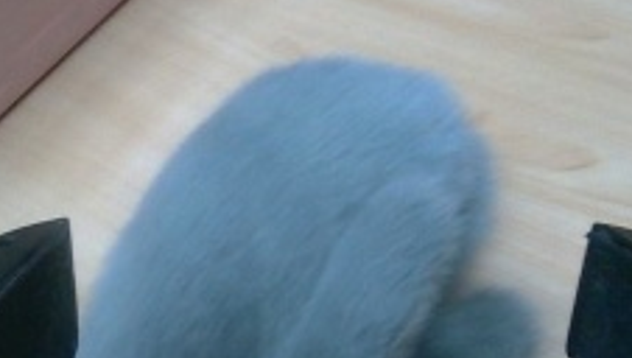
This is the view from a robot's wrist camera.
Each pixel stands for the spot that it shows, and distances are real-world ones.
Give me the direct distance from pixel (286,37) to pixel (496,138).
That's roughly 10.5 centimetres.
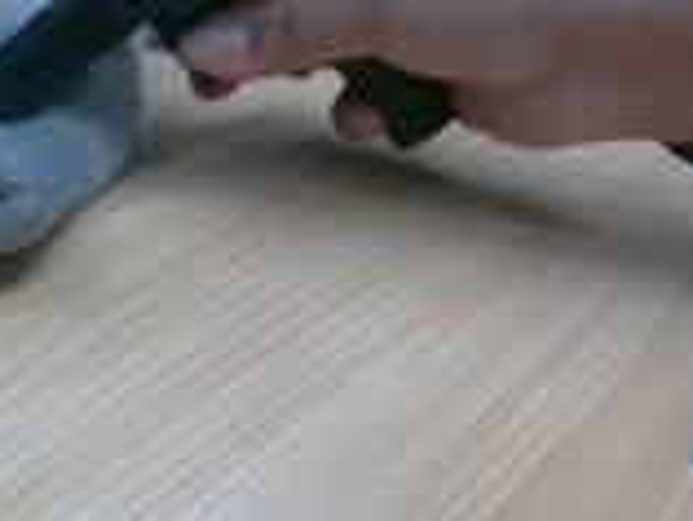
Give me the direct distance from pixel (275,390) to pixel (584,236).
That's roughly 13.0 centimetres.
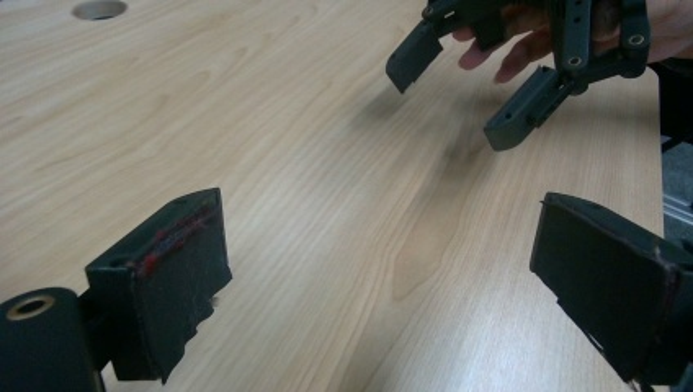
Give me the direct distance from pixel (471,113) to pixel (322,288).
That's roughly 19.2 centimetres.
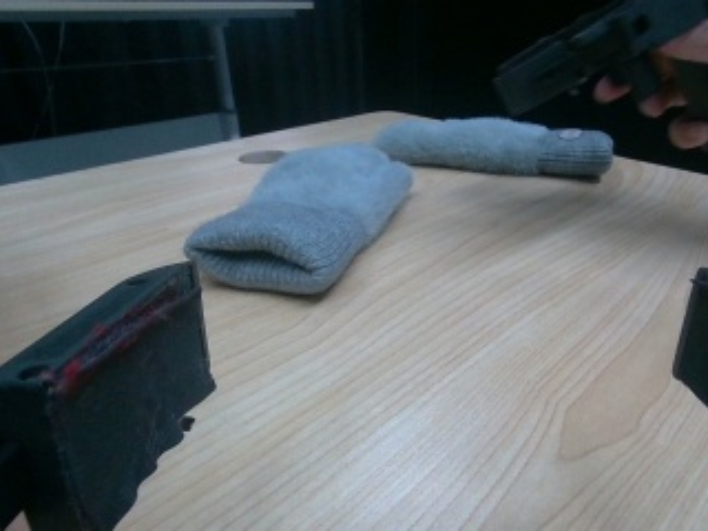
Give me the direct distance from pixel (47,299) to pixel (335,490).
That's roughly 19.6 centimetres.
